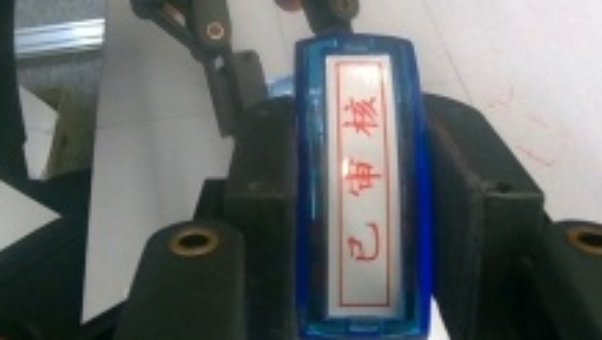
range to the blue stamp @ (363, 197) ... 9 cm.
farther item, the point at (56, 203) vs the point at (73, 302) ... The point at (56, 203).
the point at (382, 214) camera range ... 9 cm.
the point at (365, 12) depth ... 37 cm.
